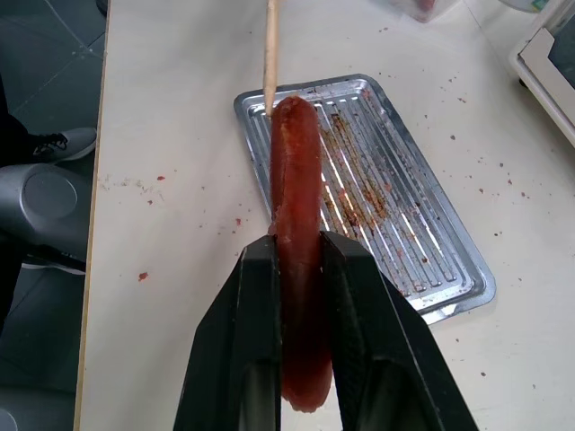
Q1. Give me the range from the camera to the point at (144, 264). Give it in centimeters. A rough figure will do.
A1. ~24 centimeters

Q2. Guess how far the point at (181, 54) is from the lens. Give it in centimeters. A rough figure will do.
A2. ~33 centimeters

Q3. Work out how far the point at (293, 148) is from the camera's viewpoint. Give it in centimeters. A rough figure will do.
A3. ~10 centimeters

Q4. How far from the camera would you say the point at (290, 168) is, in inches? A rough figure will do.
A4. ~4 inches

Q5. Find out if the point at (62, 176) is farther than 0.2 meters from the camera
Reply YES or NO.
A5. YES

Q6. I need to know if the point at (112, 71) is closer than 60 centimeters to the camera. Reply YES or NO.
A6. YES

